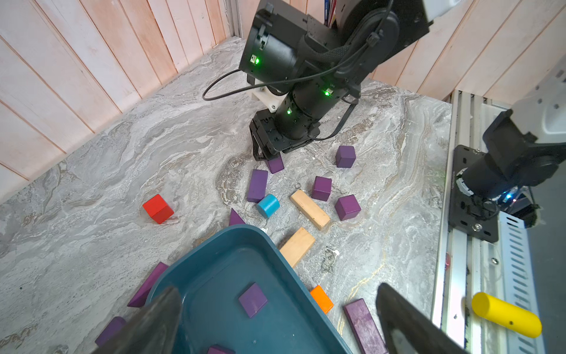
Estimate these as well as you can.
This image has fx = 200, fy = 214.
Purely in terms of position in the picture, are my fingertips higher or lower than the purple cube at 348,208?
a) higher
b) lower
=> b)
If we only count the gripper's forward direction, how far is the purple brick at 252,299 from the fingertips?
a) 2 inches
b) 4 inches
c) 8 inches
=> b)
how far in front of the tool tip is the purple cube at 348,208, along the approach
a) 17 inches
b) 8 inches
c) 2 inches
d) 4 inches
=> b)
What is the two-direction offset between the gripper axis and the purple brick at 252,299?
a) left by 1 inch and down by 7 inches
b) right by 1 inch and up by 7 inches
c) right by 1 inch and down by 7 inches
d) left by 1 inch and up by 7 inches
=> a)
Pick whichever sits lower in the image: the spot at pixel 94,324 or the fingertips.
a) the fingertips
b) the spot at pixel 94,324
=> b)
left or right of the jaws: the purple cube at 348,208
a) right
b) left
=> a)
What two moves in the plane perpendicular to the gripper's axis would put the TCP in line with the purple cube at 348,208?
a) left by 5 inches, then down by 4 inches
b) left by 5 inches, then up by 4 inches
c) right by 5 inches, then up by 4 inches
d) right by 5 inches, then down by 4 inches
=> d)
